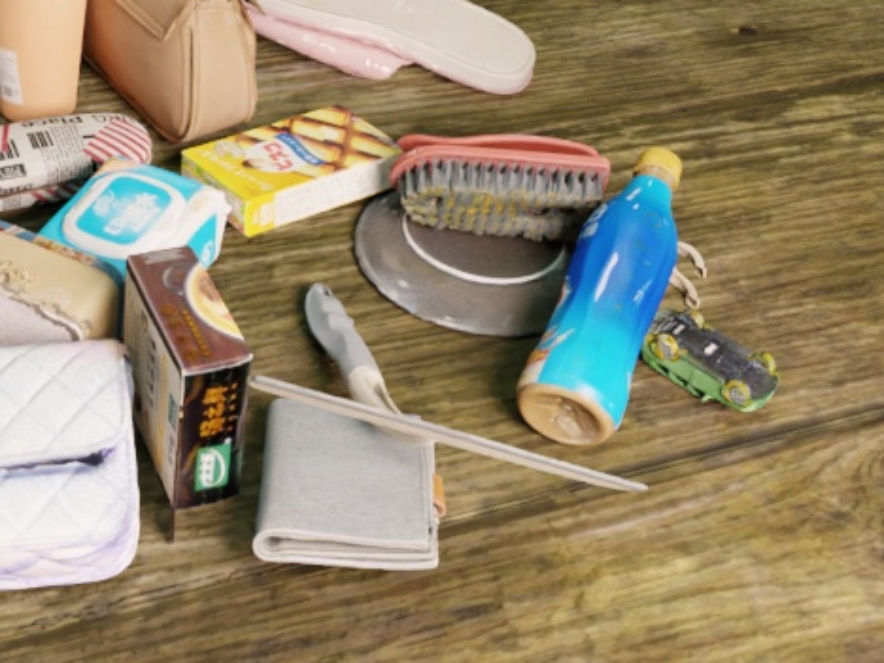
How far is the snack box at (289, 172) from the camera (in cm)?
122.9
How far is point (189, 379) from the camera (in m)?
0.966
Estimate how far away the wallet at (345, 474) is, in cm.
99.2
